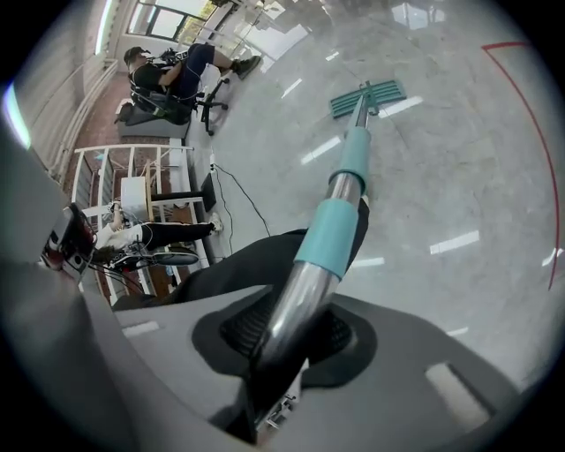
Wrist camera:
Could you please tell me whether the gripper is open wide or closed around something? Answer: Closed around something
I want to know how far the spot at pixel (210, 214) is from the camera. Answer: 150.9 cm
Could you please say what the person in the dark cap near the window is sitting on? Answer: A wheeled office chair
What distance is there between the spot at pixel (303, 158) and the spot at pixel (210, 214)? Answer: 136.7 cm
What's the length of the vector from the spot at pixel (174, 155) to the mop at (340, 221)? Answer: 314.8 cm
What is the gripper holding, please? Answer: A mop handle
